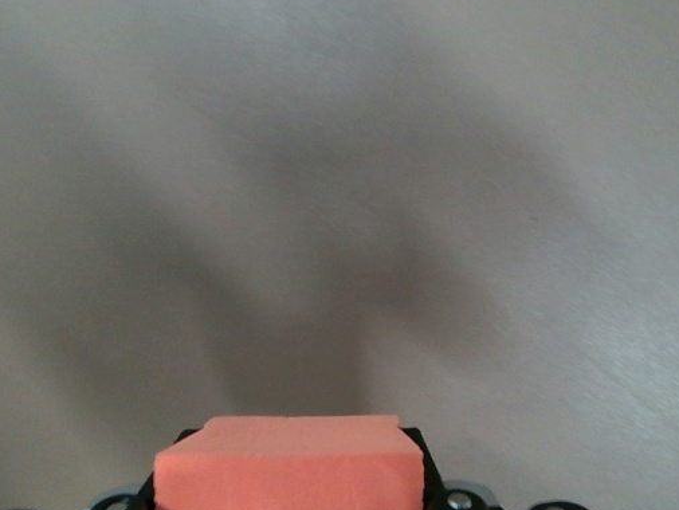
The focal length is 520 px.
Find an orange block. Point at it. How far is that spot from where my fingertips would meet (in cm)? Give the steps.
Where the fingertips would meet: at (301, 448), depth ≈ 16.4 cm
Orange block: at (266, 498), depth ≈ 11.6 cm
Ahead = object depth - fingertip depth = 11.6 - 16.4 = -4.8 cm
Right of the fingertips ≈ -0.5 cm
Down from the fingertips ≈ -0.6 cm
Total distance = √(ahead² + right² + down²) = √((-4.8)² + (-0.5)² + (-0.6)²) = 4.9 cm
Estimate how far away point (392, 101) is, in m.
0.221
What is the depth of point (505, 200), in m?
0.212
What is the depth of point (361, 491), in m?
0.116
